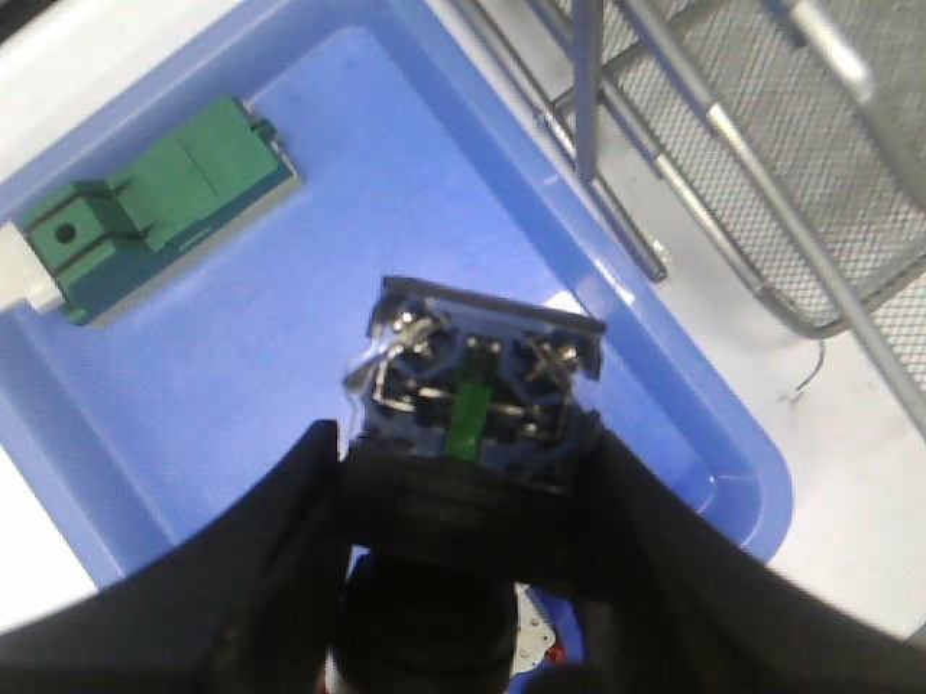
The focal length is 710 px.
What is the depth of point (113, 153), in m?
0.320
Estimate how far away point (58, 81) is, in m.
0.353
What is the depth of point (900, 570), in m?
0.320
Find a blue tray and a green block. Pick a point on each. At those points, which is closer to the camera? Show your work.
Blue tray: pixel (142, 420), depth ≈ 33.5 cm
Green block: pixel (107, 234), depth ≈ 29.4 cm
Comparison: 29.4 < 33.5
Closer: green block
